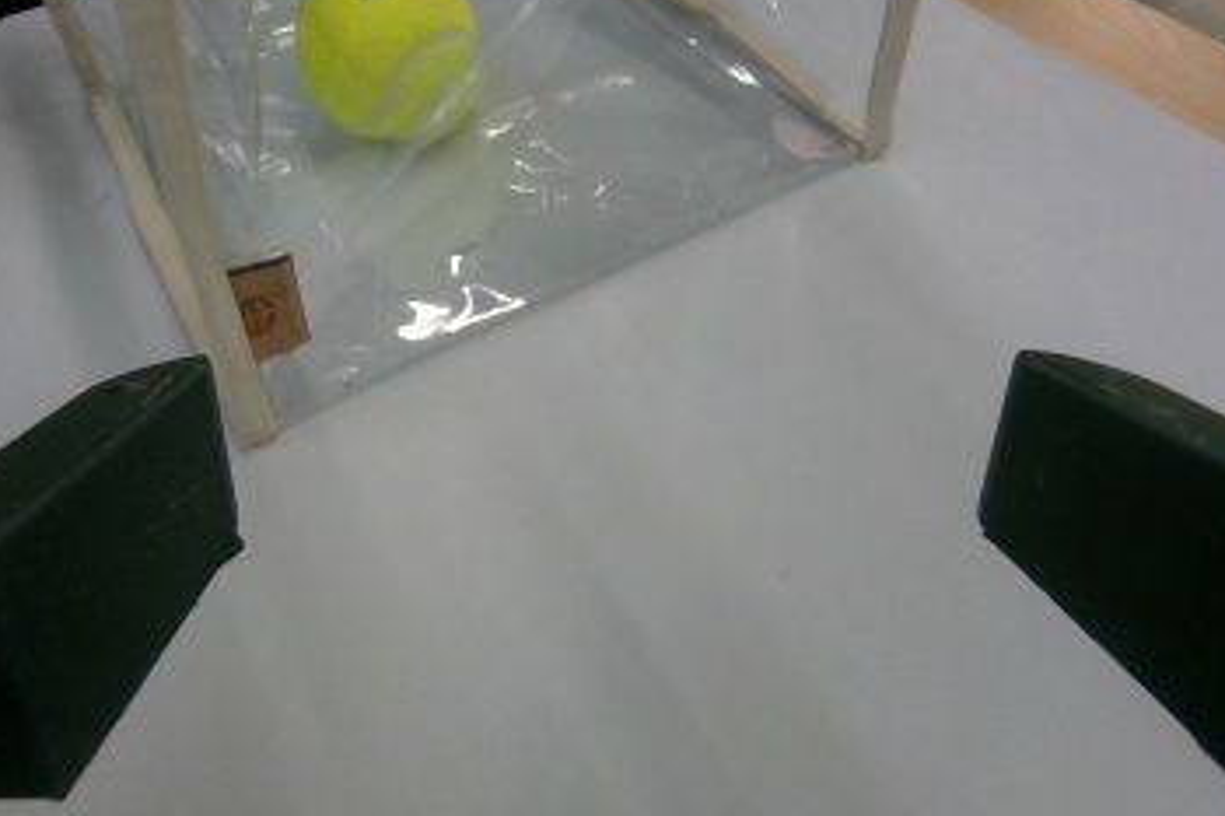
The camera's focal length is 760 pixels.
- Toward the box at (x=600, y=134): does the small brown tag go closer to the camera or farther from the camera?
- Farther
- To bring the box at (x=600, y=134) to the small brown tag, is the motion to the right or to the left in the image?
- Left
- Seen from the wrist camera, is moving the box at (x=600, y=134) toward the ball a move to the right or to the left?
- Left
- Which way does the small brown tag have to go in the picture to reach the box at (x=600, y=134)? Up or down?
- Up
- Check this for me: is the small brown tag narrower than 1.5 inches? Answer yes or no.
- Yes
